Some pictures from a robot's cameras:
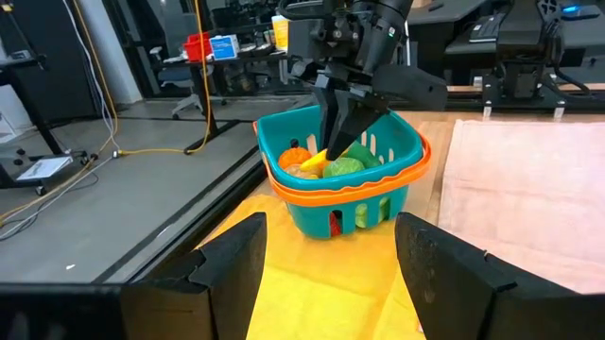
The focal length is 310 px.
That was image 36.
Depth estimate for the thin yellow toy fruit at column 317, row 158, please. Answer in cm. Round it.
approx. 37 centimeters
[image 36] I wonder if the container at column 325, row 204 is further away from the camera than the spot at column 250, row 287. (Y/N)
Y
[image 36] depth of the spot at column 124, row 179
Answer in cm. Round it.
approx. 243 centimeters
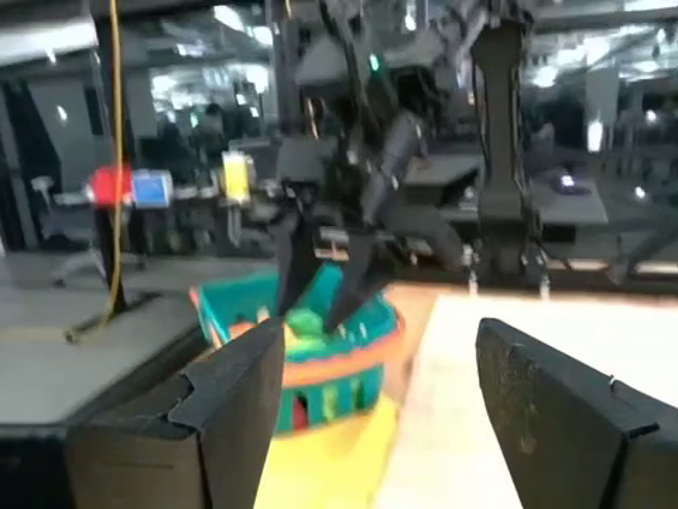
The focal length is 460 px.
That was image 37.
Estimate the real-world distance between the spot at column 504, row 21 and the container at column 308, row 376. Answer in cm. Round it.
approx. 47 centimeters
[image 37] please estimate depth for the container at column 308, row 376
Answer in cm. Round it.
approx. 37 centimeters
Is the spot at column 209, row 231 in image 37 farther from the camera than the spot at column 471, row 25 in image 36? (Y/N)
Y
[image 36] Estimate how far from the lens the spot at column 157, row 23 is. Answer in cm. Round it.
approx. 371 centimeters
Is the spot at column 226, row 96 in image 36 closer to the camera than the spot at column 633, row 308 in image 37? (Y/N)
N
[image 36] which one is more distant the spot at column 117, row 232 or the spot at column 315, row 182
the spot at column 117, row 232
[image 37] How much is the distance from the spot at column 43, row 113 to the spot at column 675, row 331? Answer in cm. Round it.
approx. 447 centimeters
